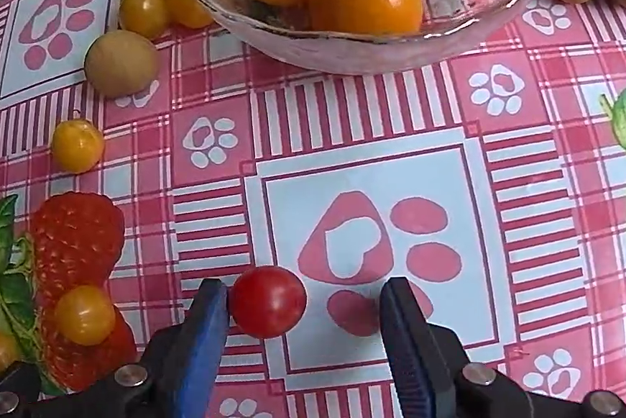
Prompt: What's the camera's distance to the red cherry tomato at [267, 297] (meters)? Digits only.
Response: 0.118

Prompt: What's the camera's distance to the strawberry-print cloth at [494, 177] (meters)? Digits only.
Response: 0.130

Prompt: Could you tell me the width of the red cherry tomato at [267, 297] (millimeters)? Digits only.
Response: 22

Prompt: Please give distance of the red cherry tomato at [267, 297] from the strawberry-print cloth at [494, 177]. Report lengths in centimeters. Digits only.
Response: 7.8

